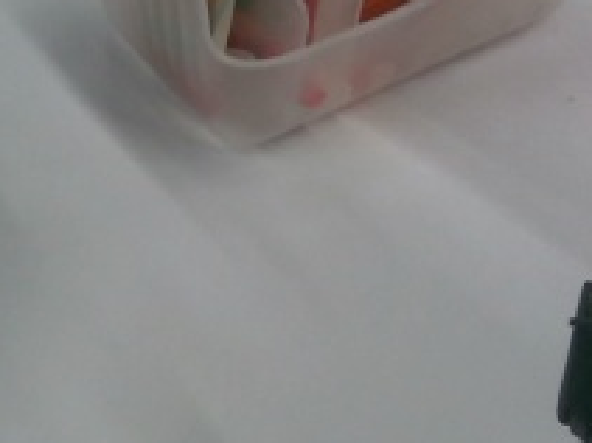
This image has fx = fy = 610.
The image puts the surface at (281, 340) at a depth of 20.9 centimetres.
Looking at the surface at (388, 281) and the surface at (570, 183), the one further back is the surface at (570, 183).
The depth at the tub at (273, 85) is 23.5 centimetres.
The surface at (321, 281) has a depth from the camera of 22.7 centimetres.
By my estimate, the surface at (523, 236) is 25.2 centimetres from the camera.
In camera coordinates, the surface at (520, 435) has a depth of 19.7 centimetres.
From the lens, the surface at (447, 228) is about 25.0 centimetres away.
